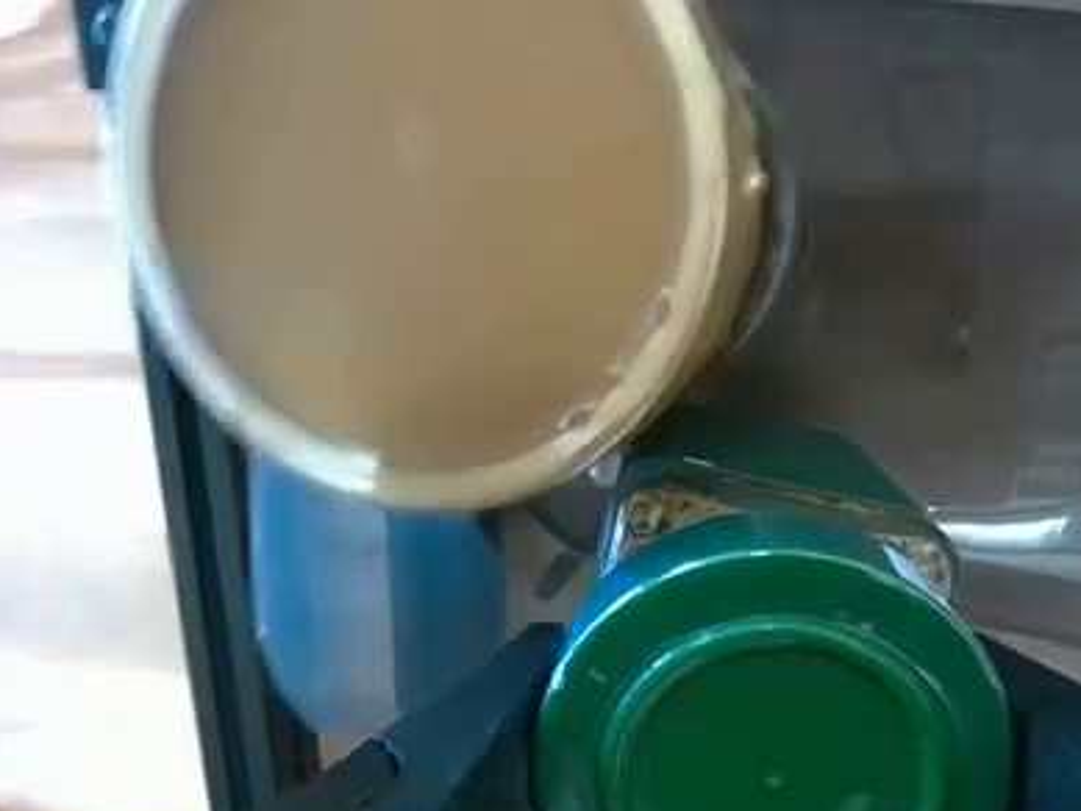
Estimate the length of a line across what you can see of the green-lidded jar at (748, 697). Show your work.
Actual span ≈ 4.1 cm
Opposite edges: (568, 635), (1009, 787)
Apparent span = √((1009 − 568)² + (787 − 635)²) = 466 px
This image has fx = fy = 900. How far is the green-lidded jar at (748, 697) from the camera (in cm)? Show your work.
Depth = focal length × actual span ÷ apparent span = 900 × 4.1 ÷ 466 = 7.9 cm
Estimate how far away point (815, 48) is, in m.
0.175
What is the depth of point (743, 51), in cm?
17.8
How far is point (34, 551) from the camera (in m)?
0.249
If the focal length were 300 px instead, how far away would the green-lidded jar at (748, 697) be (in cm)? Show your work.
Depth = focal length × actual span ÷ apparent span = 300 × 4.1 ÷ 466 = 2.6 cm
